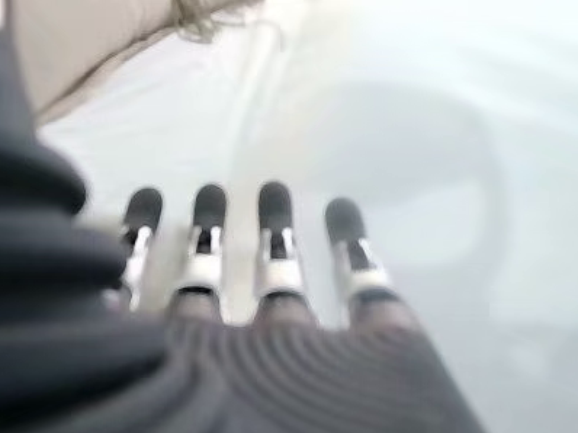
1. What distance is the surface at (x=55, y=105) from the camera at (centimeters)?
Roughly 49.8 cm.
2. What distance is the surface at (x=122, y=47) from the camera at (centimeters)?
Roughly 67.4 cm.
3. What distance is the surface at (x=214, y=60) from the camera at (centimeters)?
Roughly 65.4 cm.
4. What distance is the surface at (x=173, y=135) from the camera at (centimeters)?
Roughly 44.3 cm.
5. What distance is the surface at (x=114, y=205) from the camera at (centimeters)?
Roughly 36.7 cm.
